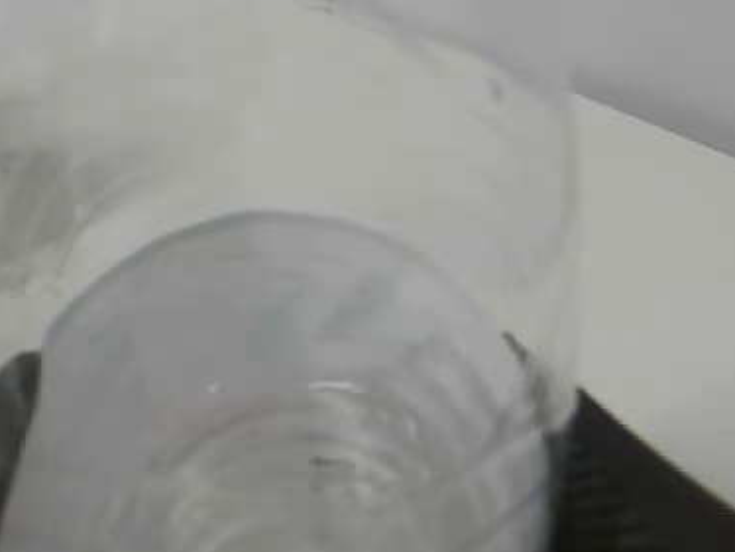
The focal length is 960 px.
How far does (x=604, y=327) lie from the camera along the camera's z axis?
0.275 m

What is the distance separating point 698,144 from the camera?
34.2 cm

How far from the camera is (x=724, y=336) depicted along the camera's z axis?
26.9cm

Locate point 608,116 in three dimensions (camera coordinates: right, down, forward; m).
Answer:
(0.087, -0.058, 0.359)

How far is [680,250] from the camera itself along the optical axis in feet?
0.974

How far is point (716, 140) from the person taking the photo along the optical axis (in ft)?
1.130

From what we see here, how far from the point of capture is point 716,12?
1.024 ft

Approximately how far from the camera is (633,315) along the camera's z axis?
0.911 ft

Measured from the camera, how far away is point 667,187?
0.322 m

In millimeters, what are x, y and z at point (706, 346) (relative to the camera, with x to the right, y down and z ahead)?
(89, 18, 267)

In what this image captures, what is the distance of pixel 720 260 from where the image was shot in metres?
0.293

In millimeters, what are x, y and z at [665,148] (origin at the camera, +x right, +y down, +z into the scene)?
(102, -44, 341)
